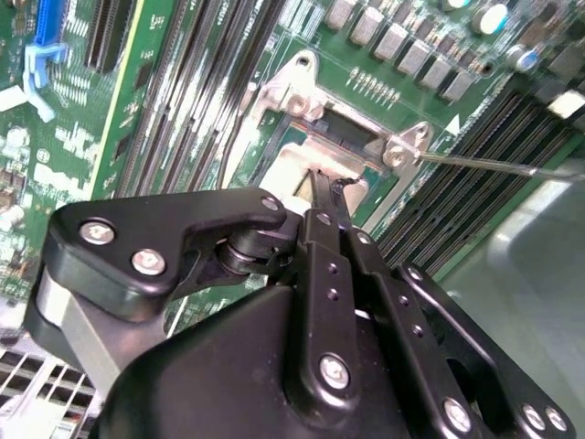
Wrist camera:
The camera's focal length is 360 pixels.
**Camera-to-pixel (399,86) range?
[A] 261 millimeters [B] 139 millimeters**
B

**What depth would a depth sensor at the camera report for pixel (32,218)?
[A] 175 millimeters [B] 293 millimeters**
A

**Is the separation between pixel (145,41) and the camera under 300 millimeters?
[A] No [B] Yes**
B

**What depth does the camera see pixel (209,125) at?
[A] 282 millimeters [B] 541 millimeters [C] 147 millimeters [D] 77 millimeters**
C

